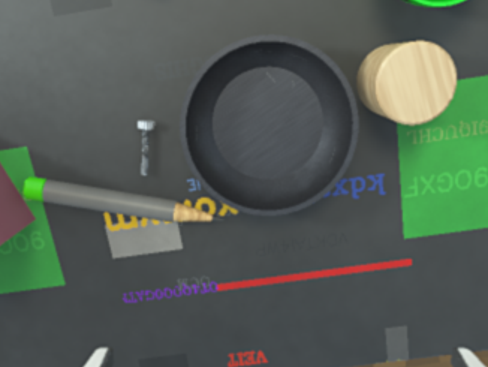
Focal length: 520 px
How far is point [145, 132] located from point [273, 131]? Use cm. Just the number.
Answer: 7.3
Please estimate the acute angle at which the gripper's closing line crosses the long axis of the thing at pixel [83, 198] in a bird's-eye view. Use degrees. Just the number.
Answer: 10
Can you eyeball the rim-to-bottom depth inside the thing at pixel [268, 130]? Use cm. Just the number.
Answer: 2.3
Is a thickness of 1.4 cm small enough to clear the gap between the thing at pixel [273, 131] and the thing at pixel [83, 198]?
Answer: yes
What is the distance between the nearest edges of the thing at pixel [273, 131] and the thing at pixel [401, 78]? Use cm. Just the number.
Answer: 0.7
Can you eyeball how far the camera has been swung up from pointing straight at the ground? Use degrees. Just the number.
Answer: 13
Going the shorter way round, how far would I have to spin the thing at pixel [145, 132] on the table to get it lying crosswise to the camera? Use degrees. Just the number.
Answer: 84
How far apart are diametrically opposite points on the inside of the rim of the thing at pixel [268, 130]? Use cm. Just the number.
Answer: 8.8
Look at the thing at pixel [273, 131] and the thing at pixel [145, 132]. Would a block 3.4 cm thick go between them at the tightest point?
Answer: no
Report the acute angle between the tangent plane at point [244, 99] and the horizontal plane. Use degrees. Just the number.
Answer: 0
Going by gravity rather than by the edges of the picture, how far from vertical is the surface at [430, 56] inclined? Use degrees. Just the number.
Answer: 89
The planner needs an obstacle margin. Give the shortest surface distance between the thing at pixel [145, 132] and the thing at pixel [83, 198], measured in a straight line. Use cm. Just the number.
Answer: 1.2
